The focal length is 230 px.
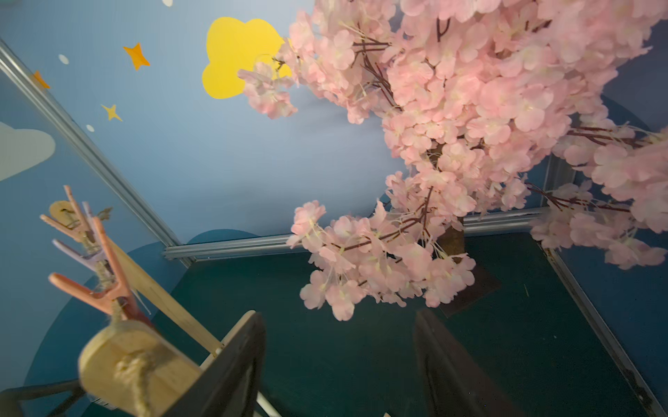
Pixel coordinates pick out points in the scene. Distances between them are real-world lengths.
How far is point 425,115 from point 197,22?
0.502 meters

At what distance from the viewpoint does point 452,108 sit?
27.8cm

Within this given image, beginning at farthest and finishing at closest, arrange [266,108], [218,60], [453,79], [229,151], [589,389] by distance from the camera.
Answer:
[229,151], [218,60], [589,389], [266,108], [453,79]

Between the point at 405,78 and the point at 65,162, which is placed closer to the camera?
the point at 405,78

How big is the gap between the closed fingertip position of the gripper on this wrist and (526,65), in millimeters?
259

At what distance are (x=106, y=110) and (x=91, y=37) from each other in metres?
0.165

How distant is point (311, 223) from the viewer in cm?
27.4

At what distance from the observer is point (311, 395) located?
1.538 ft

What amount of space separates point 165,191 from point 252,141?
1.244ft

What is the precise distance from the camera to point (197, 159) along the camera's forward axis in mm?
664

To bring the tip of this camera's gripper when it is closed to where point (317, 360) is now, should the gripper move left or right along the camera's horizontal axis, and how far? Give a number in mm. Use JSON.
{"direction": "left", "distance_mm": 38}

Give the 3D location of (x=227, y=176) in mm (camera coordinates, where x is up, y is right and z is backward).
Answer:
(54, -313, -683)

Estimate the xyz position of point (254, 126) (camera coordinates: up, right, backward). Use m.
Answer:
(0.162, -0.200, -0.588)

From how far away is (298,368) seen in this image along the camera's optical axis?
0.515 metres

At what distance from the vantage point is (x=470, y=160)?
297 millimetres

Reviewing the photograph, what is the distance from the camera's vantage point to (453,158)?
0.314 m

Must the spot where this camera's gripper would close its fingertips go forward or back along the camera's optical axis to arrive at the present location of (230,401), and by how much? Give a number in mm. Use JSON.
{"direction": "back", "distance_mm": 26}

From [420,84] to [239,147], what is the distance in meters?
0.496

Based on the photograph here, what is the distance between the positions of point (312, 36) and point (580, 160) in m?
0.353

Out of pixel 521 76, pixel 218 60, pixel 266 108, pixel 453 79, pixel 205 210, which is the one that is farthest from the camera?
pixel 205 210

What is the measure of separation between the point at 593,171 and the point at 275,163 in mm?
586

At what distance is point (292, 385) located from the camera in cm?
49.2

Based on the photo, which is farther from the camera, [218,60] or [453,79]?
[218,60]

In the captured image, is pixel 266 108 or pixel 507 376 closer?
pixel 266 108

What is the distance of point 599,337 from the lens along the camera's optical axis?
0.408 metres

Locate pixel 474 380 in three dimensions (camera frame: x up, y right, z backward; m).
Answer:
(-0.046, 0.037, -0.062)

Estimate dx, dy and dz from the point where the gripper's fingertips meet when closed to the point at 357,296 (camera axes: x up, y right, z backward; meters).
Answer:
(-0.056, 0.025, -0.168)
